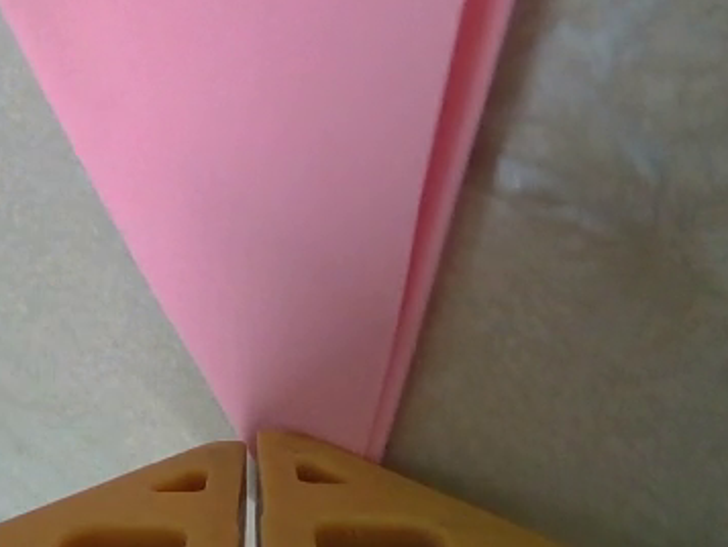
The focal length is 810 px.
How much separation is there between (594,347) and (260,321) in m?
0.034

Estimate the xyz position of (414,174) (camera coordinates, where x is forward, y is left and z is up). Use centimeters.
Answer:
(6.9, -0.4, 0.9)

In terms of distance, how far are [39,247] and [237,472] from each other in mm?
42

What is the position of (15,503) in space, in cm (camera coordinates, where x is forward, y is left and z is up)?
(13.5, 6.0, -3.9)

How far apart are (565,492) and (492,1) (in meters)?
0.044

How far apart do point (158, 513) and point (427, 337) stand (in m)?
0.029

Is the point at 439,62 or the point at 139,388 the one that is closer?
the point at 439,62

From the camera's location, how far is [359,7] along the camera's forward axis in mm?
65

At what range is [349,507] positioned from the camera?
0.077 m

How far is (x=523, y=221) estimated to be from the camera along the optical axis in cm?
6.7

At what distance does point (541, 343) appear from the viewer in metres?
0.072

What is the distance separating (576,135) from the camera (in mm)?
62

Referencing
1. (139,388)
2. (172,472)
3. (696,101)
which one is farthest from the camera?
(139,388)

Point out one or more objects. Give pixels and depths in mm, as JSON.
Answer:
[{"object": "paper", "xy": [276, 45], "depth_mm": 70}]

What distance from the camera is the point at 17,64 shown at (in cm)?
8.9

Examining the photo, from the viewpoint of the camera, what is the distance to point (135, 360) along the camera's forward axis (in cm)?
10.1

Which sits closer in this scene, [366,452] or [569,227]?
[569,227]

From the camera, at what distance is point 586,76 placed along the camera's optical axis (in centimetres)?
6.0
